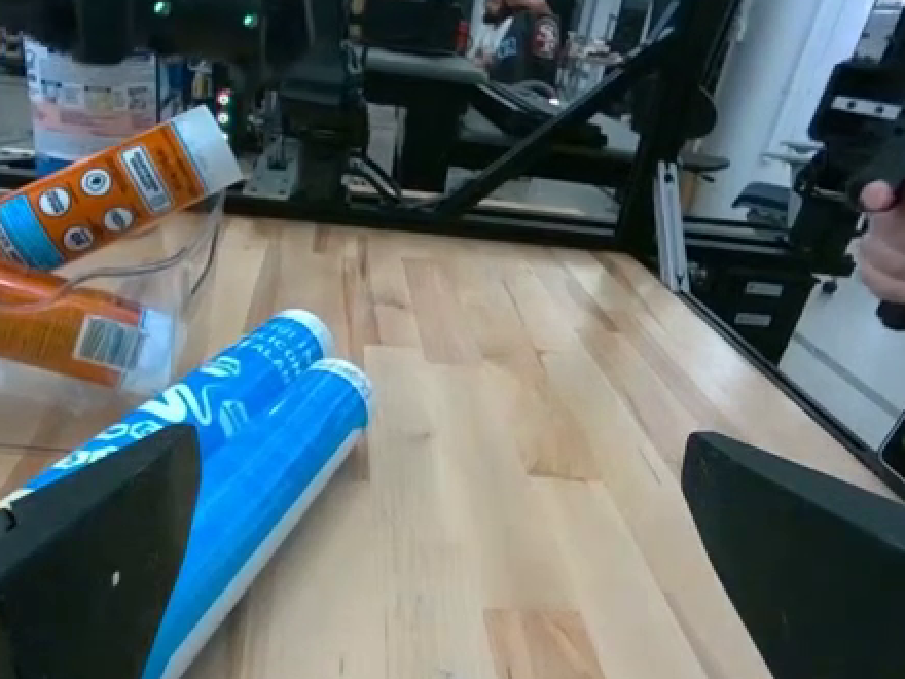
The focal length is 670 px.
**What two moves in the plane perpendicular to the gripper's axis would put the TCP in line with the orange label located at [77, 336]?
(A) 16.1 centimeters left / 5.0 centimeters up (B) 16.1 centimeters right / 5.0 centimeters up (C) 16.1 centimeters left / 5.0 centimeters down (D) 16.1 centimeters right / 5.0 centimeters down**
(C)

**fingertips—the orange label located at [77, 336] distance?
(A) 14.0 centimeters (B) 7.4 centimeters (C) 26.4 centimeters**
(C)

